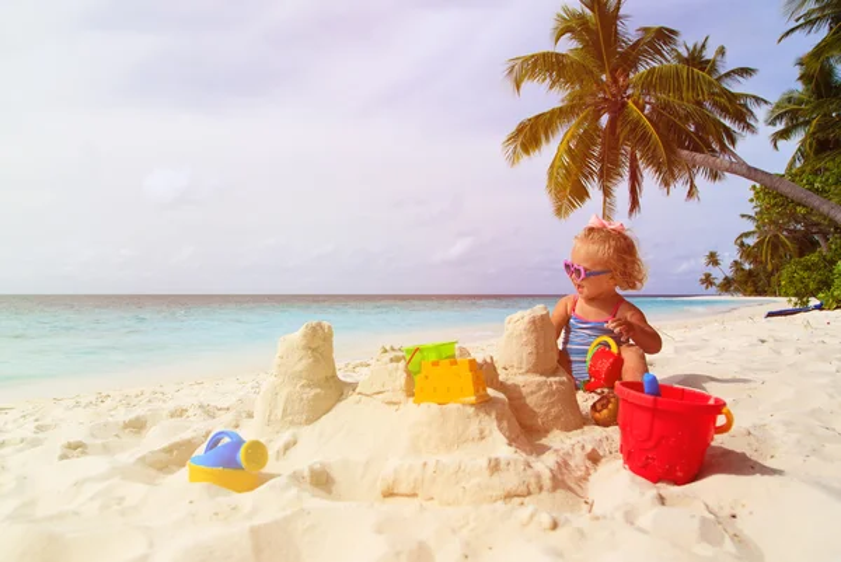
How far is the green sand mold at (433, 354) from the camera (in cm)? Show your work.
Opposite edges: (406, 362), (456, 349)
Physical size ≈ 24.1 cm
Size in the image = √((456 − 406)² + (362 − 349)²) = 52 px
Focal length ≈ 500 px
Depth = focal length × physical size / size in the image = 500 × 24.1 / 52 = 231.7 cm
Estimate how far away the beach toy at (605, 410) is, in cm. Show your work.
Opposite edges: (603, 390), (603, 426)
Physical size ≈ 17.1 cm
Size in the image = 426 − 390 = 36 px
Depth = focal length × physical size / size in the image = 500 × 17.1 / 36 = 237.5 cm
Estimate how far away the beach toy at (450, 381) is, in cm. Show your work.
Opposite edges: (414, 384), (486, 383)
Physical size ≈ 28.7 cm
Size in the image = √((486 − 414)² + (384 − 383)²) = 72 px
Depth = focal length × physical size / size in the image = 500 × 28.7 / 72 = 199.3 cm
